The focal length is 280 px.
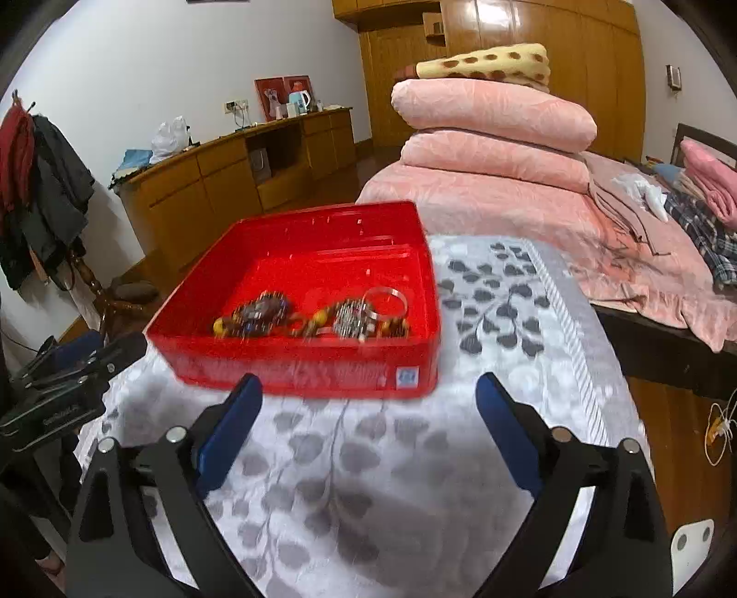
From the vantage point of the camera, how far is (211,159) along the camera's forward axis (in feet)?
4.288

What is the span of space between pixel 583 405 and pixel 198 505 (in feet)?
0.812

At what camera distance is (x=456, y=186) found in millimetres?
710

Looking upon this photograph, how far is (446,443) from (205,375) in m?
0.198

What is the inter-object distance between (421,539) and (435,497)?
0.030m

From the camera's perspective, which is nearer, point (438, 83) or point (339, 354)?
point (339, 354)

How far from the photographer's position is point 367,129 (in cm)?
340.9

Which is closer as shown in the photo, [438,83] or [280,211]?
[438,83]

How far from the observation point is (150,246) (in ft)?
4.253

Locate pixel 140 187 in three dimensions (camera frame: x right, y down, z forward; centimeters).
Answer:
(-115.6, -57.4, 98.4)

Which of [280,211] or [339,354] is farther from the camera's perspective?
[280,211]

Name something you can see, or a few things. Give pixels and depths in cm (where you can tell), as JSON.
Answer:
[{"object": "red plastic tray", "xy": [300, 364], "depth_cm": 18.1}, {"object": "coat stand", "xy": [98, 290]}, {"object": "metal ring", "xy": [369, 313]}, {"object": "grey leaf-patterned cloth", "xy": [516, 322], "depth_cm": 24.6}, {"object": "watch", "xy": [260, 315], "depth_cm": 26.9}]

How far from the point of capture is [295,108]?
70.83 inches

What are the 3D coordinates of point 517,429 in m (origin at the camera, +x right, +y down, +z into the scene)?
(0.047, 0.041, 0.076)

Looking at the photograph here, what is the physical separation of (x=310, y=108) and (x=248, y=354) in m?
2.461

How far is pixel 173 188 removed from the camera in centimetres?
115.8

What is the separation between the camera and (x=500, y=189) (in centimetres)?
68.1

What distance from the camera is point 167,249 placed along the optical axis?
1.235m
